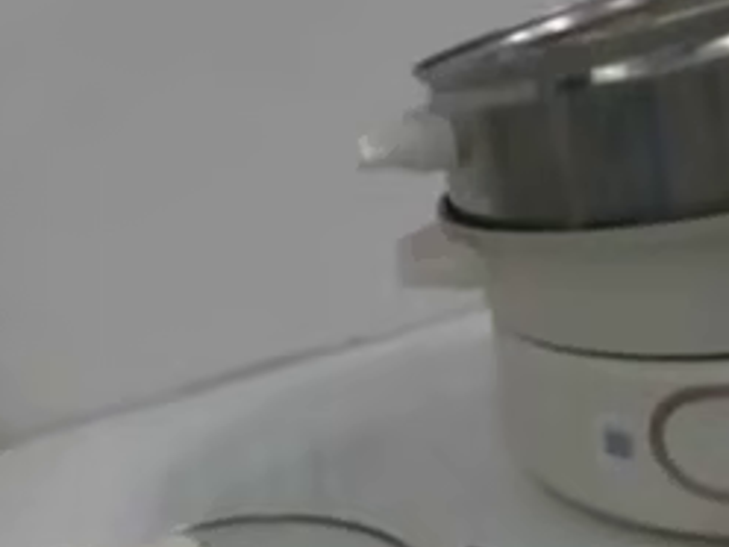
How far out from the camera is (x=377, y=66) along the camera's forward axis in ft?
2.508

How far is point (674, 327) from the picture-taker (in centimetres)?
38.9

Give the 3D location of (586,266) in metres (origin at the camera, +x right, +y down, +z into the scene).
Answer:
(0.086, -0.002, 0.400)

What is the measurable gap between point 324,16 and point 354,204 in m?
0.146

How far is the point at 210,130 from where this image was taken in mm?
763

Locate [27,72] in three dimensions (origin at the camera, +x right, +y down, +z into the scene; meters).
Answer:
(-0.265, -0.158, 0.740)

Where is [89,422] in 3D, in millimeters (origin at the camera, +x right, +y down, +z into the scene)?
(-236, 126, 797)

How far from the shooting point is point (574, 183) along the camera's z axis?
0.392m

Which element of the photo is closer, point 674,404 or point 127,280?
point 674,404

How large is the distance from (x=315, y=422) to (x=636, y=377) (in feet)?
1.024

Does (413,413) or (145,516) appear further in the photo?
(413,413)

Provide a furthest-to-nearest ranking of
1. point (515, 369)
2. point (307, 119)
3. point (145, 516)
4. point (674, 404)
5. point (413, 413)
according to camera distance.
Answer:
point (307, 119) > point (413, 413) > point (145, 516) > point (515, 369) > point (674, 404)

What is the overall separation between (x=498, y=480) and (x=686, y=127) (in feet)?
0.781

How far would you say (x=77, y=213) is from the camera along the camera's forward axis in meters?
0.766

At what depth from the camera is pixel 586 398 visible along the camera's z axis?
1.397ft

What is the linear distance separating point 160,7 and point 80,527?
39.5 centimetres

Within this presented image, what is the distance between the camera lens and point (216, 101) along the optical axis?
0.758m

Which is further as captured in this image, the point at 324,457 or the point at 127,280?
the point at 127,280

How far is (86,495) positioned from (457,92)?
0.395m

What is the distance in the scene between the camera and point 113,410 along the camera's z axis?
803 mm

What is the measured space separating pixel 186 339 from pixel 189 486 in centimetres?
19.9

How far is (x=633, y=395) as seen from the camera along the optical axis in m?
0.407

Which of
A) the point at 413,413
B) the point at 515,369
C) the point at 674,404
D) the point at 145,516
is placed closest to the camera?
the point at 674,404
